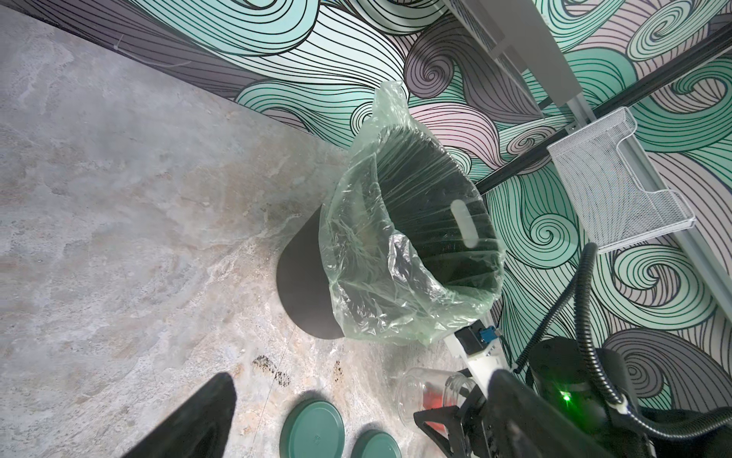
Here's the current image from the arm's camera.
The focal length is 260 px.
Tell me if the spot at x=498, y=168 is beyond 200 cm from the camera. no
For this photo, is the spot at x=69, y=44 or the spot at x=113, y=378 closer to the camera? spot at x=113, y=378
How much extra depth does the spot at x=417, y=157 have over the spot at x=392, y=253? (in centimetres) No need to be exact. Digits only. 14
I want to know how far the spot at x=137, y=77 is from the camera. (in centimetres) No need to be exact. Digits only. 39
